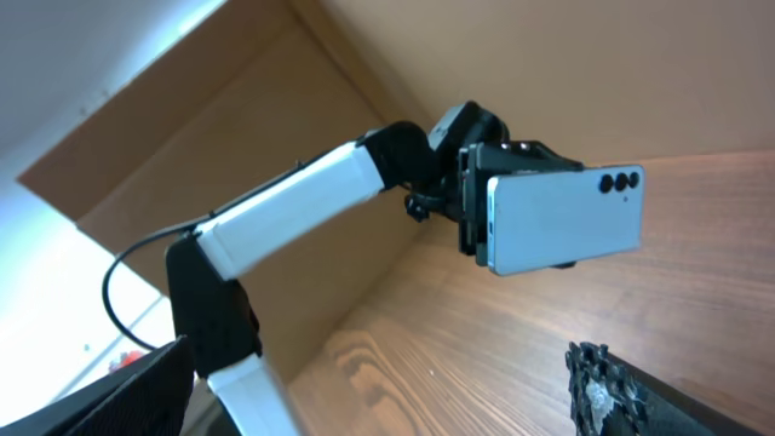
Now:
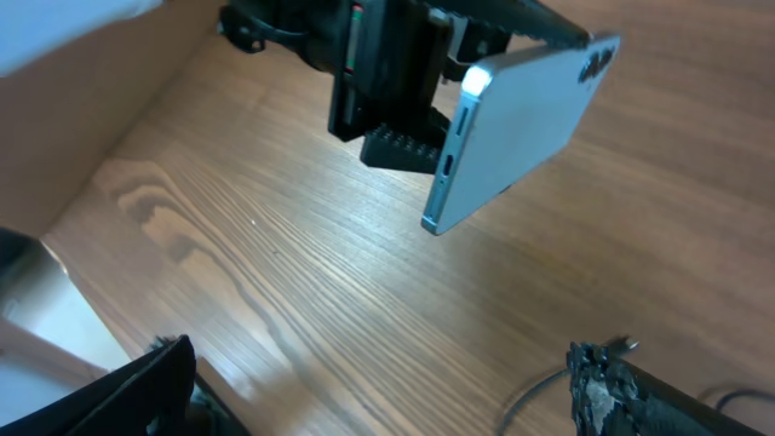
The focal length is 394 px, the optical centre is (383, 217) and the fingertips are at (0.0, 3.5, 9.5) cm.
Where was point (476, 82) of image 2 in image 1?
[492, 185]
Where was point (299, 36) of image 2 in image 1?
[440, 201]
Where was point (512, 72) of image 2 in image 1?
[515, 179]
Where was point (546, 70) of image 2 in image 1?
[552, 182]
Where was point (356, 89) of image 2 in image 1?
[470, 221]
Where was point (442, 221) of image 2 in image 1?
[498, 263]
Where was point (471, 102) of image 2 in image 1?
[492, 194]
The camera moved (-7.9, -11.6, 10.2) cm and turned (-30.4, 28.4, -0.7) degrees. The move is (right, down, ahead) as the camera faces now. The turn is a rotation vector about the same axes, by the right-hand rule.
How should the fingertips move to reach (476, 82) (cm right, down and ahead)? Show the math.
Same point in image 1: (492, 185)
Lens distortion: small
Corrected for the turn = (492, 185) rotated by (30.4, -28.4, 0.7) degrees = (291, -61)
Parallax in x = 291 - 476 = -185 px
Pixels from centre = 291 - 383 = -92 px
Depth = (focal length · move right - pixels from centre · move ahead) / parallax = (394 · (-7.9) - (-92) · 10.2) / (-185) = (-3112.6 - (-938.4)) / (-185) = -2174.2 / (-185) = 11.8 cm
Right of the camera = (x - centre x) · depth / focal length = (476 - 383) · 11.8 / 394 = 2.8 cm
Down from the camera = (y - centre y) · depth / focal length = (82 - 217) · 11.8 / 394 = -4.0 cm
From the fingertips = (right, down, depth) - fingertips = (2.8, -4.0, 11.8) - (0.0, 3.5, 9.5) = (2.8, -7.5, 2.3) cm
Is that point where the fingertips would close? no
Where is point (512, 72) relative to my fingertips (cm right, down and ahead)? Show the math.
Same point in image 1: (515, 179)
Lens distortion: small
Corrected for the turn = (515, 179) rotated by (30.4, -28.4, 0.7) degrees = (318, -64)
Parallax in x = 318 - 512 = -194 px
Pixels from centre = 318 - 383 = -65 px
Depth = (focal length · move right - pixels from centre · move ahead) / parallax = (394 · (-7.9) - (-65) · 10.2) / (-194) = (-3112.6 - (-663)) / (-194) = -2449.6 / (-194) = 12.6 cm
Right of the camera = (x - centre x) · depth / focal length = (512 - 383) · 12.6 / 394 = 4.1 cm
Down from the camera = (y - centre y) · depth / focal length = (72 - 217) · 12.6 / 394 = -4.6 cm
From the fingertips = (right, down, depth) - fingertips = (4.1, -4.6, 12.6) - (0.0, 3.5, 9.5) = (4.1, -8.1, 3.1) cm
Is that point where the fingertips would close? no
